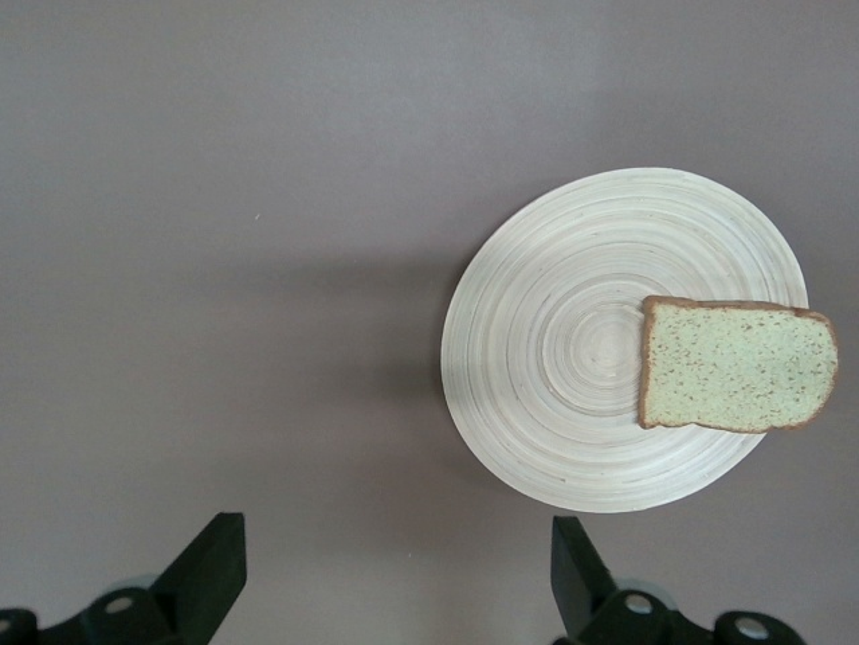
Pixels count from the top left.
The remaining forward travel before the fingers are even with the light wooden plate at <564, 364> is 295 millimetres.
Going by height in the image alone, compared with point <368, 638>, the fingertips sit higher.
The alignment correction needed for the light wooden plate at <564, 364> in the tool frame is 125 millimetres to the right and 4 millimetres up.
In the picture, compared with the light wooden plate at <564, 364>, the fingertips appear lower.
